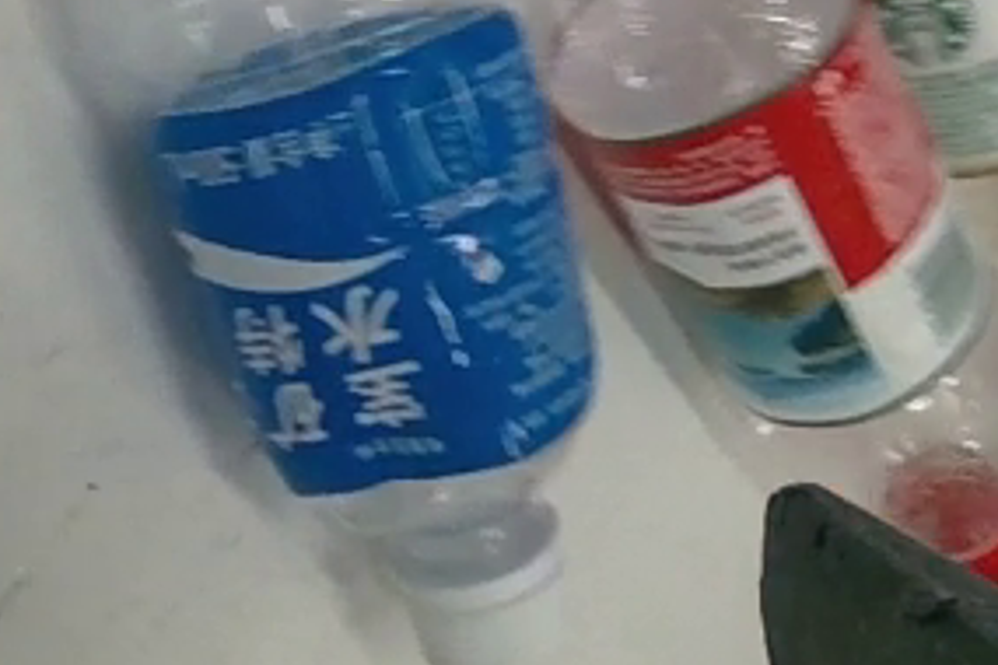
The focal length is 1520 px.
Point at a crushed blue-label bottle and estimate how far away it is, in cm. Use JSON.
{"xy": [362, 183], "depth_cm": 23.1}
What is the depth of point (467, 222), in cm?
23.6
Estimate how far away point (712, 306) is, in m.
0.316
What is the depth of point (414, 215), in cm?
23.3
